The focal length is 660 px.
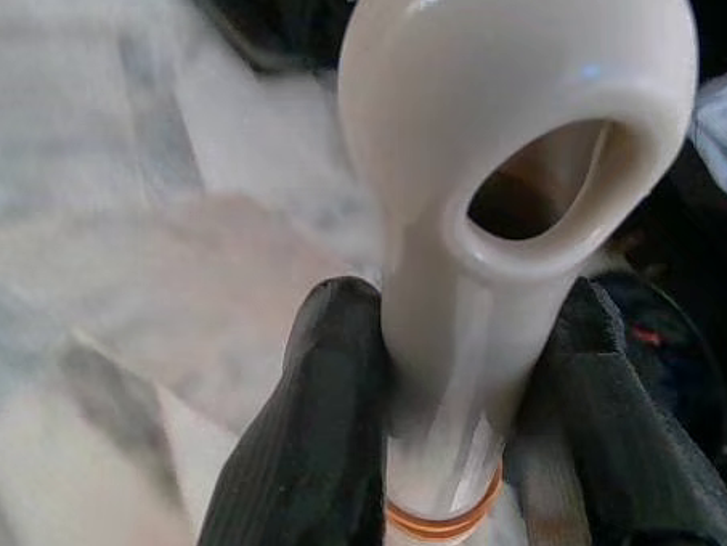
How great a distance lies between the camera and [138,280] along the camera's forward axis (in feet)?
2.745

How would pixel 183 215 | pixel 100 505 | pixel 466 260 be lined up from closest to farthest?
pixel 466 260 < pixel 100 505 < pixel 183 215

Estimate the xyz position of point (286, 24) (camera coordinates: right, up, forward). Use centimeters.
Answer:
(-10.7, 34.7, 93.0)

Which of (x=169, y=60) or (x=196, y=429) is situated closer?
(x=196, y=429)

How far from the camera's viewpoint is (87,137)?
0.882 m

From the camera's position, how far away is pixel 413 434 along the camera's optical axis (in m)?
0.086

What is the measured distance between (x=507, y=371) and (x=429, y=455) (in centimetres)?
1.9

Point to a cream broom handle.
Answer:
[506,65]

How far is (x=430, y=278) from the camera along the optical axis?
68mm

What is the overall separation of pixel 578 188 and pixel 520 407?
1.47 inches

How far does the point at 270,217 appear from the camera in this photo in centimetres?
94.4

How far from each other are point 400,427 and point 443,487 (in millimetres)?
25

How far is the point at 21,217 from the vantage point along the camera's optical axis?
32.15 inches

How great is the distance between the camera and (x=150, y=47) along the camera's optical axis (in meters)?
0.971

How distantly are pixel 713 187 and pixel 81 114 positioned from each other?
80.8cm

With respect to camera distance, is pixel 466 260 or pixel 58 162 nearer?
pixel 466 260

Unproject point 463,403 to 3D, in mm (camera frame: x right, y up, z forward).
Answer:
(13, -16, 81)

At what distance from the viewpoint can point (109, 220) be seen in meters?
0.852
